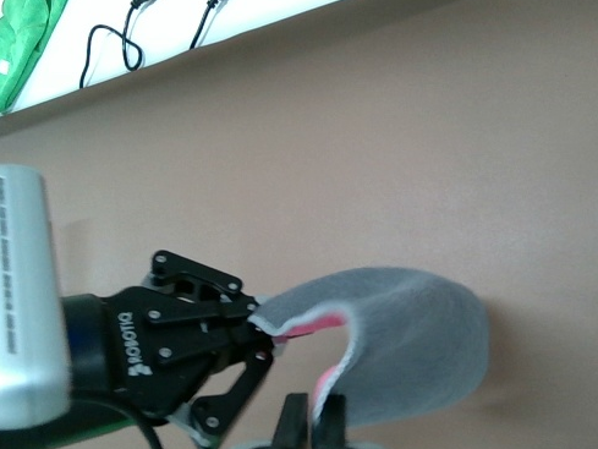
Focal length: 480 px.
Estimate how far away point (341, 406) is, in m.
0.148
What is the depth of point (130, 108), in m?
0.766
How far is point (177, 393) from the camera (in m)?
0.256
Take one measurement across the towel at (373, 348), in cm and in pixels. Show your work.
Real span: about 6.9 cm
Edges: (358, 267), (388, 420)
Span in the image = sqrt((388 - 358)^2 + (420 - 267)^2) = 156 px
